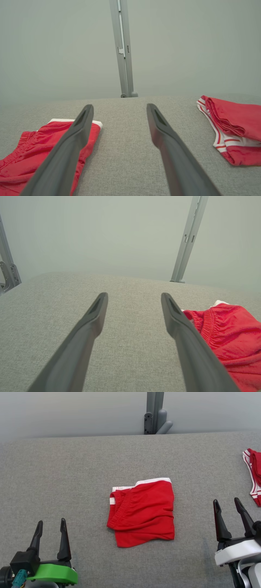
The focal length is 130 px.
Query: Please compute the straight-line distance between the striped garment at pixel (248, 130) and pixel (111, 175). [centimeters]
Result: 22.6cm
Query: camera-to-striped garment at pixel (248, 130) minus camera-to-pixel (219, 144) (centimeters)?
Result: -3.4cm
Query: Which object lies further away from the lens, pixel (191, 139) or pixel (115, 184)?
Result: Pixel (191, 139)
